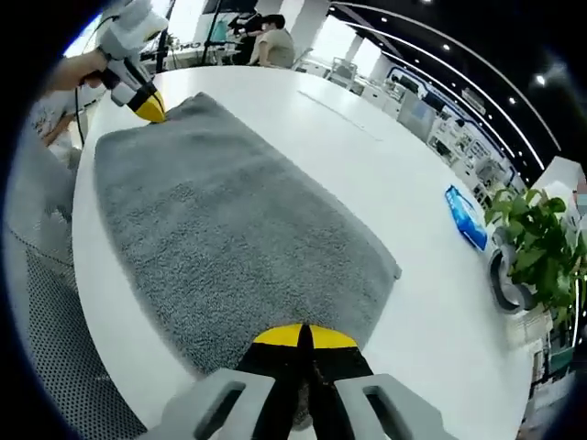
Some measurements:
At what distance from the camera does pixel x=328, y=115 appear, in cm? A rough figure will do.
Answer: 40 cm.
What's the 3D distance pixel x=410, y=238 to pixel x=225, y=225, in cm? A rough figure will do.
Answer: 22 cm.
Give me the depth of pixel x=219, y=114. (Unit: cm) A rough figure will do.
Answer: 23 cm.
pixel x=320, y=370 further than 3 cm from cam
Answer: Yes.
